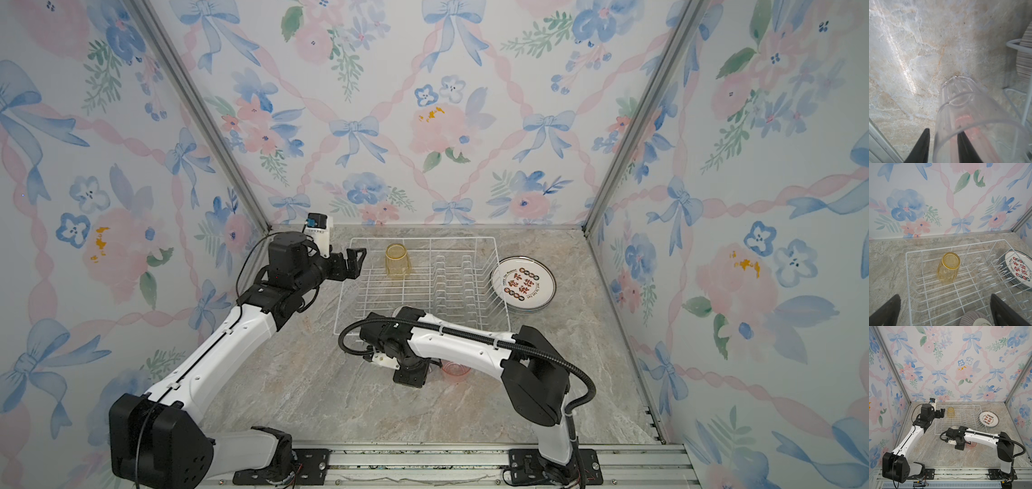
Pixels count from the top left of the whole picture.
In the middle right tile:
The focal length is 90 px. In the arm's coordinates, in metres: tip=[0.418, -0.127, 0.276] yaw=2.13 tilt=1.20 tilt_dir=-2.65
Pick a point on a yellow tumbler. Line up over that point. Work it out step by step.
Yellow tumbler: at (948, 268)
Where the gripper would land: (929, 323)
Error right in the image: about 0.039 m
Error up in the image: about 0.118 m
Image right, in the arm's axes = (cos(yaw), sin(yaw)) = (cos(2.13), sin(2.13)) = (-0.531, 0.848)
Image up, in the arm's axes = (-sin(yaw), cos(yaw)) = (-0.848, -0.531)
Move = error right * image right + error up * image up = 0.039 * (-0.531, 0.848) + 0.118 * (-0.848, -0.531) = (-0.121, -0.030) m
New position = tip + move = (0.418, -0.127) + (-0.121, -0.030) = (0.297, -0.157) m
Distance to move = sqrt((-0.121)^2 + (-0.030)^2) = 0.125 m
Lined up already (within 0.02 m)? 0.125 >= 0.02, so no
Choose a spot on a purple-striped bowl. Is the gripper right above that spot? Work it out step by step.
Purple-striped bowl: at (974, 318)
Where the gripper would land: (929, 323)
Error right in the image: about 0.124 m
Error up in the image: about 0.006 m
Image right, in the arm's axes = (cos(yaw), sin(yaw)) = (cos(2.13), sin(2.13)) = (-0.531, 0.848)
Image up, in the arm's axes = (-sin(yaw), cos(yaw)) = (-0.848, -0.531)
Move = error right * image right + error up * image up = 0.124 * (-0.531, 0.848) + 0.006 * (-0.848, -0.531) = (-0.071, 0.102) m
New position = tip + move = (0.418, -0.127) + (-0.071, 0.102) = (0.347, -0.025) m
Distance to move = sqrt((-0.071)^2 + 0.102^2) = 0.124 m
Lined up (within 0.02 m)? 0.124 >= 0.02, so no
